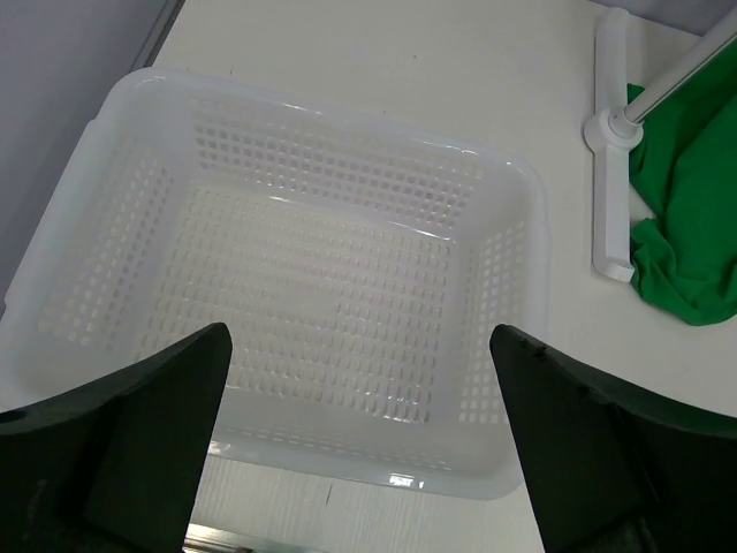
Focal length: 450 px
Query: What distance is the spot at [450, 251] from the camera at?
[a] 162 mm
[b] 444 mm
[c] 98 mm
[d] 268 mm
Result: b
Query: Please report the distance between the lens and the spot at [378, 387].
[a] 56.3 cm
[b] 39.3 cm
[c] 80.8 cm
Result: b
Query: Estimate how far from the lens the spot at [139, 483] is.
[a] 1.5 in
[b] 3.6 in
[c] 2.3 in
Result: b
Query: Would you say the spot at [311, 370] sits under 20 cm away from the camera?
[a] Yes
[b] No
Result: b
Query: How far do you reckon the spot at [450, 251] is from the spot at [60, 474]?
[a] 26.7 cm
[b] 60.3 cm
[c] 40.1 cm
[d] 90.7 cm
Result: c
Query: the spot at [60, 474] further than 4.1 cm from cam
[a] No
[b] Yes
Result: b
